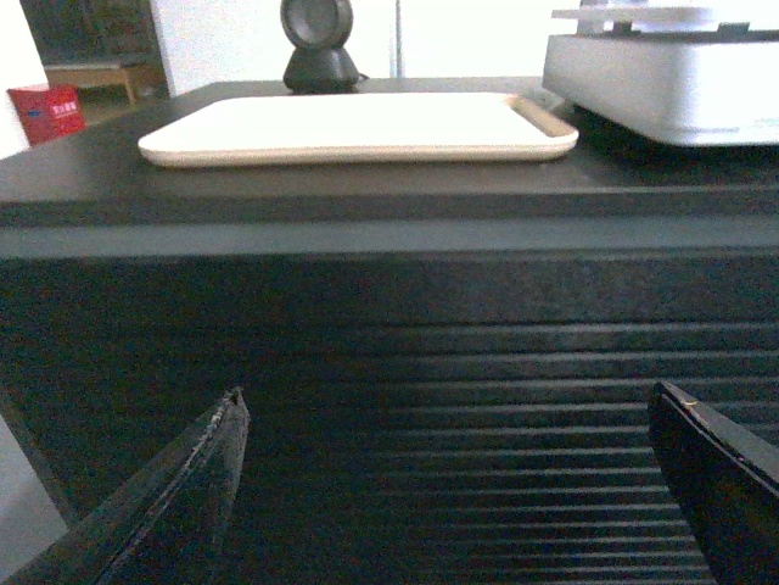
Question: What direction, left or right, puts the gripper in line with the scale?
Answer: right

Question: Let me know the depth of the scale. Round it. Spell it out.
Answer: eleven inches

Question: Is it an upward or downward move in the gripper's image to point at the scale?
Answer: up

